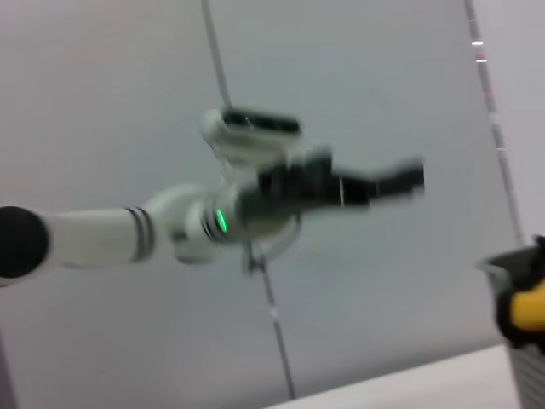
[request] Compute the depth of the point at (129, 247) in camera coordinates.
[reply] 50.5cm
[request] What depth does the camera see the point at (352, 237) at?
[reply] 79.0cm
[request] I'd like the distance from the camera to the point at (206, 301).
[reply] 78.0cm
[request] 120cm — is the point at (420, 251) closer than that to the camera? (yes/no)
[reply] Yes
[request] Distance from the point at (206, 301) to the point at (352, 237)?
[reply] 24.2cm
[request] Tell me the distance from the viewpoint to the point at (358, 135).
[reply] 79.3cm
